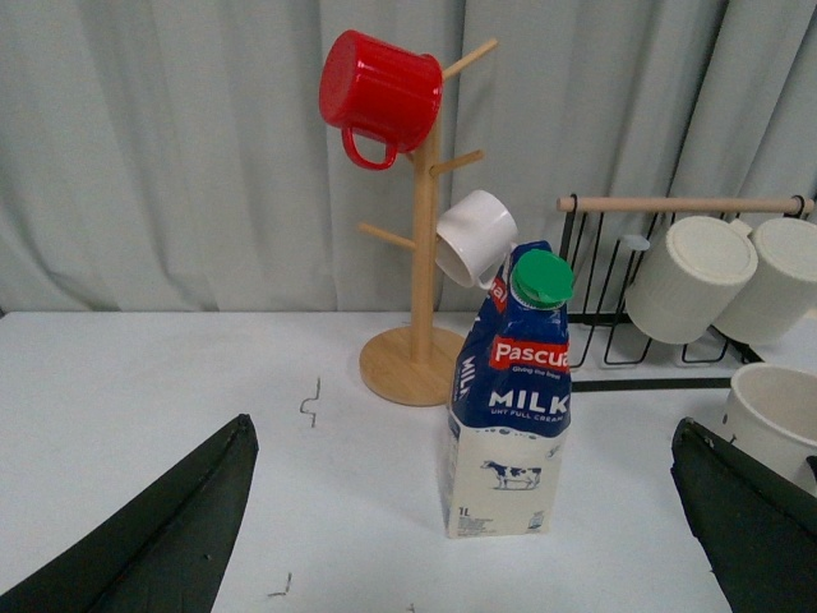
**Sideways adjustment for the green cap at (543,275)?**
right 62 millimeters

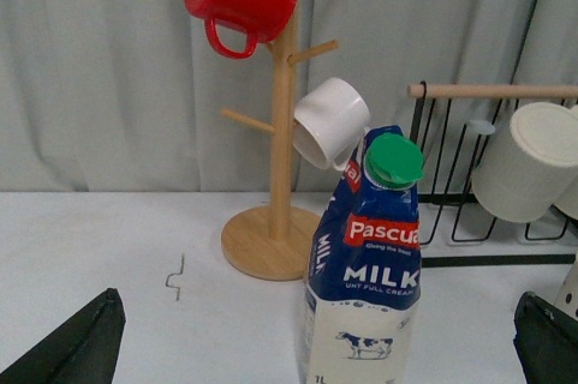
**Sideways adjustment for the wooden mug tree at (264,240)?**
left 10 millimeters

